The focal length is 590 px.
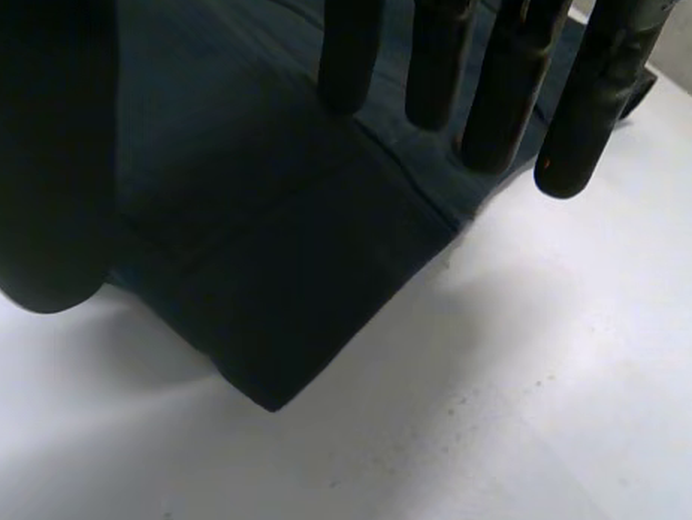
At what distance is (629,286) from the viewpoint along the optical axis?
0.255 metres

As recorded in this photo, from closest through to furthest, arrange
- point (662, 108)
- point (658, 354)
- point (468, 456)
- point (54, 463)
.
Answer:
point (54, 463)
point (468, 456)
point (658, 354)
point (662, 108)

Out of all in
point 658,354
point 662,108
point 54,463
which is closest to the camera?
point 54,463

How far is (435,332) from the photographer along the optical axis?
18.7cm

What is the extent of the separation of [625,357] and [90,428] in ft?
0.591

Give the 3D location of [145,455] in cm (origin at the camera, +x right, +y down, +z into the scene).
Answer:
(-4.4, 4.3, 13.0)

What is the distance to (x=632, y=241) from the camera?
30.0cm

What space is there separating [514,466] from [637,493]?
0.043 meters

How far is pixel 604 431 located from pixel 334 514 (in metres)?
0.098

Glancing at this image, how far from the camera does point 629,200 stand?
0.349 m

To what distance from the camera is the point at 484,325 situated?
19.7 cm

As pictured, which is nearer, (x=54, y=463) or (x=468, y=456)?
(x=54, y=463)

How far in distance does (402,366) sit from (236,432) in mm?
54

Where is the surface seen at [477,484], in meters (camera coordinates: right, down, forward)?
(0.035, 0.060, 0.156)

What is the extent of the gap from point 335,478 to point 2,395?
77 mm

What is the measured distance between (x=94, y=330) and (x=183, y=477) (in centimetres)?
4.3

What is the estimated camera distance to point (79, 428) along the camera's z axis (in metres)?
0.129

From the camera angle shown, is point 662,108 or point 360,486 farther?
point 662,108

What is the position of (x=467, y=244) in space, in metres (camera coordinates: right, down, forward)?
(0.045, -0.006, 0.221)

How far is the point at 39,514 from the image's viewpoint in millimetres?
117

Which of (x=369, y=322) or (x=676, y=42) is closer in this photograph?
(x=369, y=322)

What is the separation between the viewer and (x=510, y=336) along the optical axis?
198 millimetres

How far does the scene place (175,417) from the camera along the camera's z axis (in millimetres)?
137
